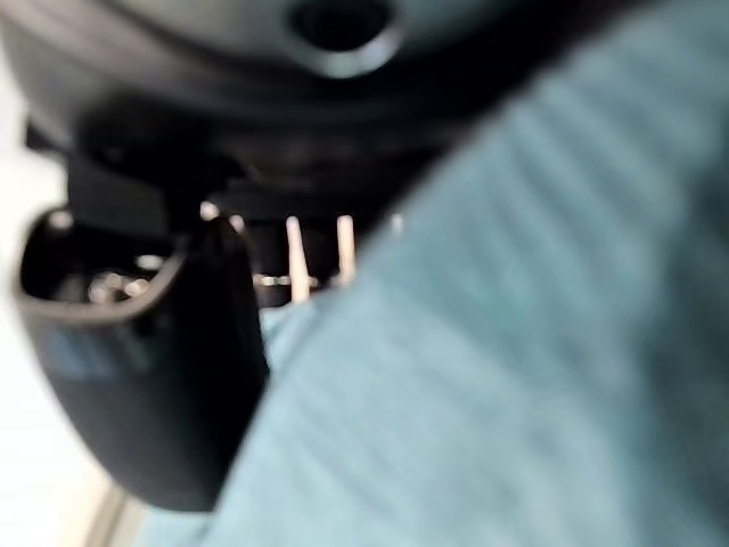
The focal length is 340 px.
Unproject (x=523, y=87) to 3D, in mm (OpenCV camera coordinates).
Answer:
(21, -27, 46)

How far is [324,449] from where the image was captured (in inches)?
2.04

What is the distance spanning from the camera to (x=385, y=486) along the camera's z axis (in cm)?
4.8

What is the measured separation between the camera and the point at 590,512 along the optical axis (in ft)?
0.131

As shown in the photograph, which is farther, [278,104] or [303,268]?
[303,268]

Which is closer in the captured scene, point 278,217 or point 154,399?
point 154,399

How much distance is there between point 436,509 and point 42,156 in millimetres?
83

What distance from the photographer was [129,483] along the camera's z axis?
0.229 feet

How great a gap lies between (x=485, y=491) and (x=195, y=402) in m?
0.050

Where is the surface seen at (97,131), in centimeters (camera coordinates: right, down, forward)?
(-3.9, -2.2, 5.0)

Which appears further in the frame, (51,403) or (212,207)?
(51,403)

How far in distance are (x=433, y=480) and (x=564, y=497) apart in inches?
0.61

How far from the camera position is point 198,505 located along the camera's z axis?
7.6 cm

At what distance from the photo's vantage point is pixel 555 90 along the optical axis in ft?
0.146

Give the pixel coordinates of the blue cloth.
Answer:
(525, 375)

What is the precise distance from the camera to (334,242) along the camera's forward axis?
0.116m

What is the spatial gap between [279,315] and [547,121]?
0.098 metres

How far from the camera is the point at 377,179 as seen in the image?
0.061m
